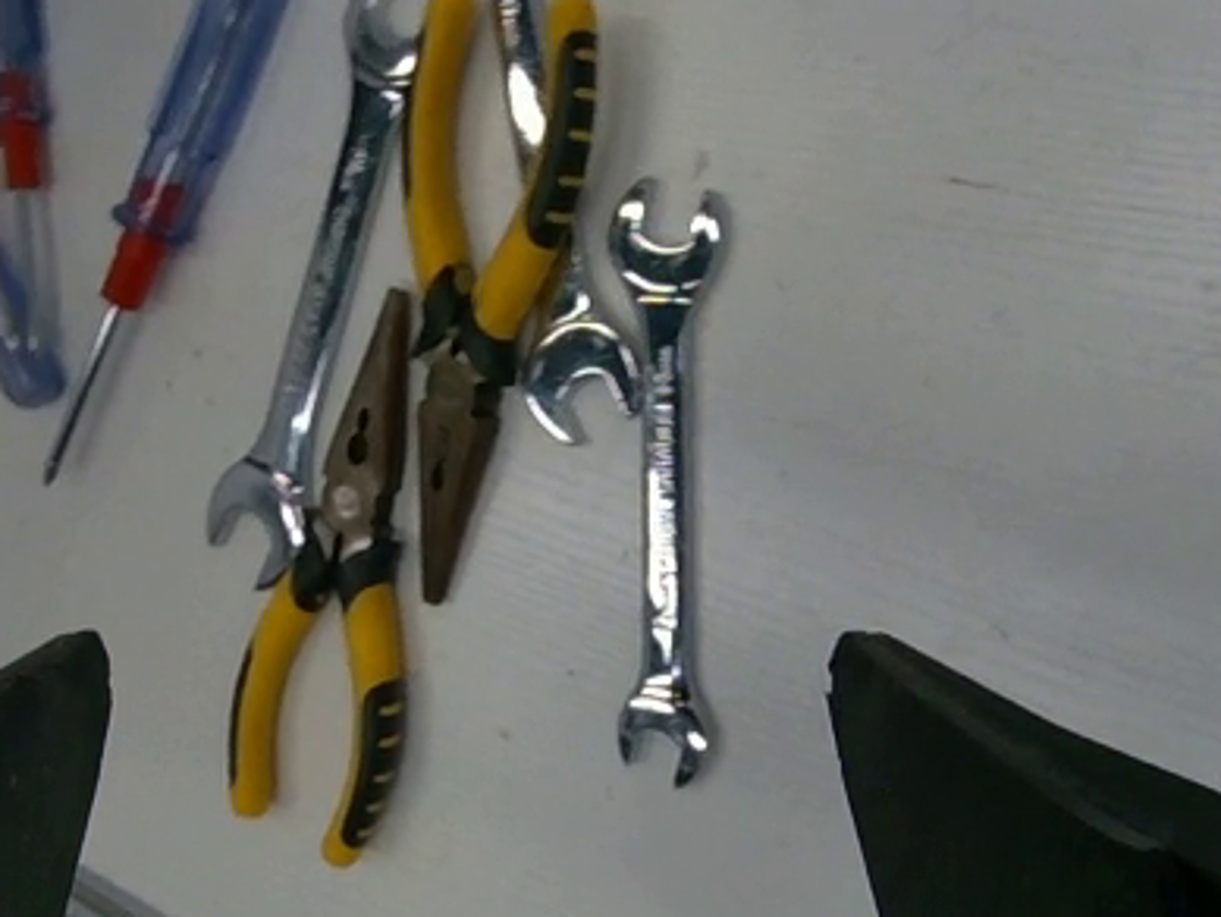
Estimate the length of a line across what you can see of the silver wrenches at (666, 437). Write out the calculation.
Real size ≈ 12.3 cm
Opposite edges: (666, 243), (666, 736)
Size in pixels = 736 − 243 = 493 px
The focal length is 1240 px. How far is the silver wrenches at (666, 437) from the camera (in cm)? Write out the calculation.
Distance = focal length × real size ÷ size in pixels = 1240 × 12.3 ÷ 493 = 30.9 cm
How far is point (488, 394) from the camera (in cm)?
32.4
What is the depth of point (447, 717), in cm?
34.7
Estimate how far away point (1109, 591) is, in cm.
26.0
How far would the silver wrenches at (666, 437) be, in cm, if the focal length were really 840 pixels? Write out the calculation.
Distance = focal length × real size ÷ size in pixels = 840 × 12.3 ÷ 493 = 21.0 cm
